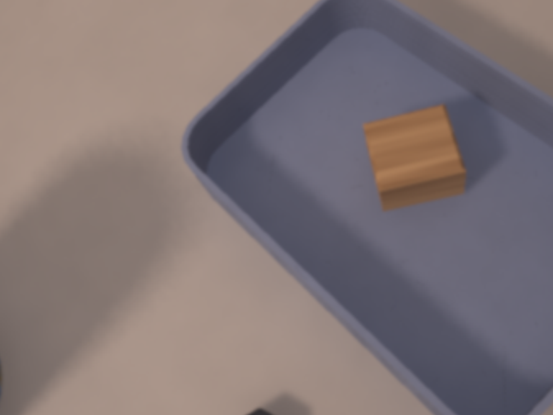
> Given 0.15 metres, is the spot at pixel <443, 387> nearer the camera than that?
no
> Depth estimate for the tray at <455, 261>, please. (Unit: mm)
It's about 249 millimetres away.
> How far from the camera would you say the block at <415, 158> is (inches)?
It's roughly 9.6 inches from the lens.
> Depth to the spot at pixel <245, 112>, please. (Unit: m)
The camera is 0.286 metres from the spot at pixel <245, 112>.
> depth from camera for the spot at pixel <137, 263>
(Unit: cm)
Approximately 27.9 centimetres.
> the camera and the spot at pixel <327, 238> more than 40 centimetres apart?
no
